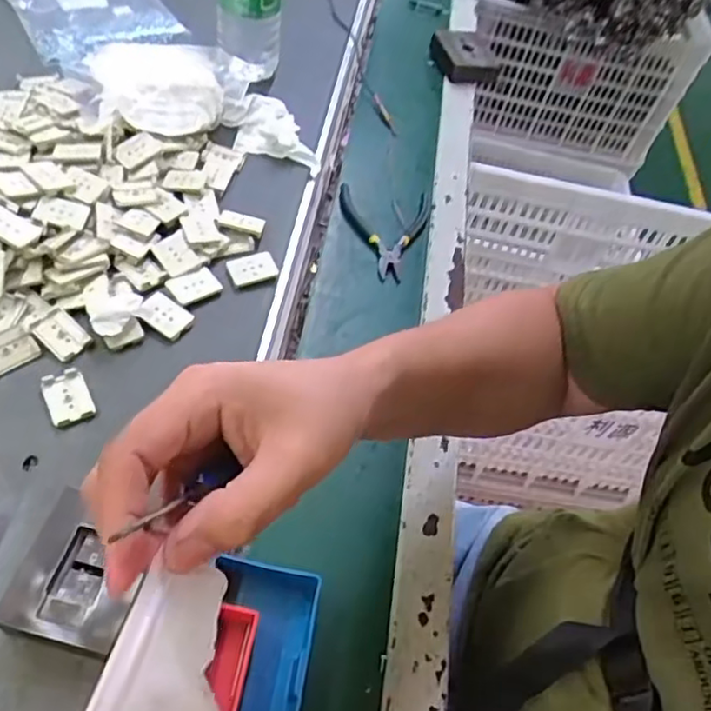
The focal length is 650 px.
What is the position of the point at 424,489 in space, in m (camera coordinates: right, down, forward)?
(0.052, 0.100, 0.488)

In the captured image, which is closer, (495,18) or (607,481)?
(607,481)

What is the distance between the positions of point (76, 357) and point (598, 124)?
147.4 cm

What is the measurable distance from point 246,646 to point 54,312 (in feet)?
0.88

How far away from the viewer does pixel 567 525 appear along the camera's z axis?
497mm

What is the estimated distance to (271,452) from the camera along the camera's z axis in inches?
9.36

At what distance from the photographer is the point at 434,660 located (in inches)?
16.46

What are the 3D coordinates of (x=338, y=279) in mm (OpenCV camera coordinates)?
(-15, -69, 595)

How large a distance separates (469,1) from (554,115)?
0.56 metres

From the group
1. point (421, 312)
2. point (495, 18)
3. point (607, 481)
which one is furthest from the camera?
point (495, 18)

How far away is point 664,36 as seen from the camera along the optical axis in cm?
143.6

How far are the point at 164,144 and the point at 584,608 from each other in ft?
1.63

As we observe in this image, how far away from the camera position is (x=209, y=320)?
503 mm

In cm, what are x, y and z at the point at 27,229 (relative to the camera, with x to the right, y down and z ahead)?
(-24.4, -9.4, 48.5)

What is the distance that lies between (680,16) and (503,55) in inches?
14.77

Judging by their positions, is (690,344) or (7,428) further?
(7,428)

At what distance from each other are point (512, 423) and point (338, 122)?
0.46m

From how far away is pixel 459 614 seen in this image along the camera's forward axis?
0.52 meters

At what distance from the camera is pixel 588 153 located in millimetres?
1633

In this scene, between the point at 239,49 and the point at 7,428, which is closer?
the point at 7,428

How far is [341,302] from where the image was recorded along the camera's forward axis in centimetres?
57.9

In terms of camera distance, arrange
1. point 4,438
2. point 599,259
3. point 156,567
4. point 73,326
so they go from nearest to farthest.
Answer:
point 156,567, point 4,438, point 73,326, point 599,259

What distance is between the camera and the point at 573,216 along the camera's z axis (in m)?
1.01
